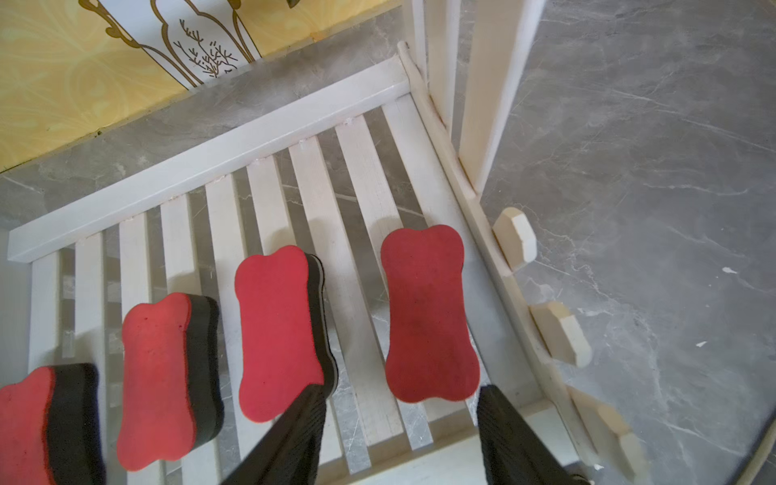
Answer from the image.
From the tips of the fingers, how far is it to the red eraser at (432, 366)? (in m) Tell me briefly.
Answer: Distance from the claw tips to the red eraser at (432, 366) is estimated at 0.024 meters.
